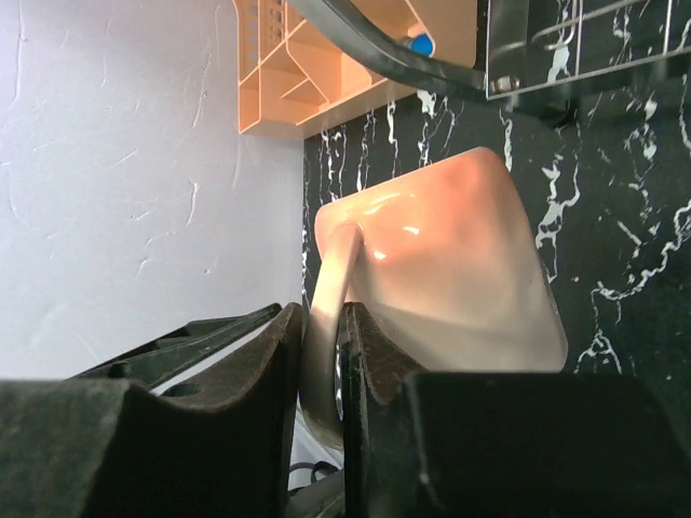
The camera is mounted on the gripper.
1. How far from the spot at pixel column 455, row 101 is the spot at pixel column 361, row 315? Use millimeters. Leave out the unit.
277
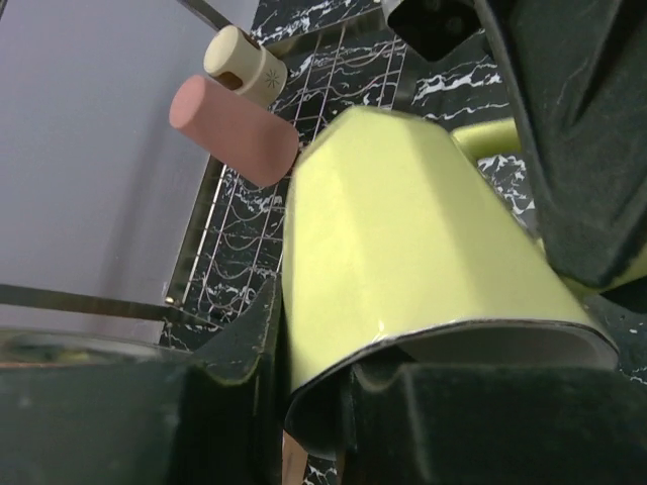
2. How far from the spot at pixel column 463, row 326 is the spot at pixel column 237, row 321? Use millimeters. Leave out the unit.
56
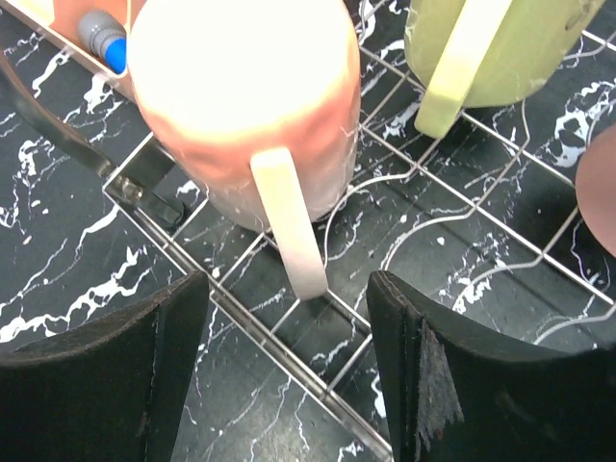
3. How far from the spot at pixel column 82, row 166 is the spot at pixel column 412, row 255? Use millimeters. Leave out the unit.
250
